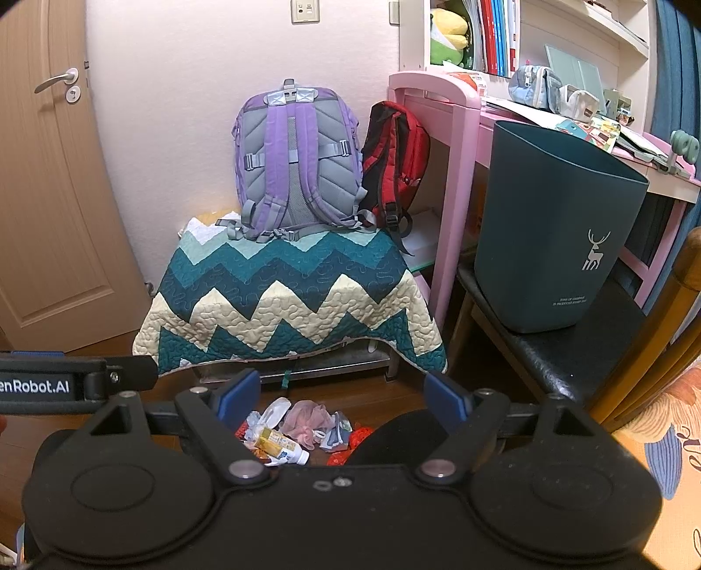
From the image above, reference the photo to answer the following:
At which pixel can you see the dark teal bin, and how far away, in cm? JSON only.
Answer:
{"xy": [556, 228], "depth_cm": 33.7}

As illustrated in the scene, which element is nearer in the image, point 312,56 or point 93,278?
point 312,56

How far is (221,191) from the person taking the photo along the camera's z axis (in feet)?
3.24

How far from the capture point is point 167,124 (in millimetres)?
806

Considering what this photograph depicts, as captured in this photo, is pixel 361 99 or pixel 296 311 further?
pixel 361 99

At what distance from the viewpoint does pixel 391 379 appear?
0.94 metres

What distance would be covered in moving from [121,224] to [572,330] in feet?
4.19

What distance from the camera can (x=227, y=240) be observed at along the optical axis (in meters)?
0.86

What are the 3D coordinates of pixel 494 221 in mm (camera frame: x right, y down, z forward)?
(239, -122, 470)

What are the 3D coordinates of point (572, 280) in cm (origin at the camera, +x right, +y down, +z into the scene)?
(32.9, -2.6, 38.6)

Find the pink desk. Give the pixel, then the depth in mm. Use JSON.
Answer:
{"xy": [462, 153], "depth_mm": 540}

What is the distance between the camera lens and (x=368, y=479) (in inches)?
2.14

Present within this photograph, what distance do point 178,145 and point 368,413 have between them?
3.257 feet

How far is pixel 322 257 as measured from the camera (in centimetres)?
77.0

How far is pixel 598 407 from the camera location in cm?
30.1

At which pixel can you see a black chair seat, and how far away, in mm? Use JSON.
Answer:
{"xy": [565, 355], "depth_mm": 435}

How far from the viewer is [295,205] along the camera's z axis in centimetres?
84.1

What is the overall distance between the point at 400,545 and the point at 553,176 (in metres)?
0.39

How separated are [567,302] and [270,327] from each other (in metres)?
0.58

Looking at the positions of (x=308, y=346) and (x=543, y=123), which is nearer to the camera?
(x=543, y=123)
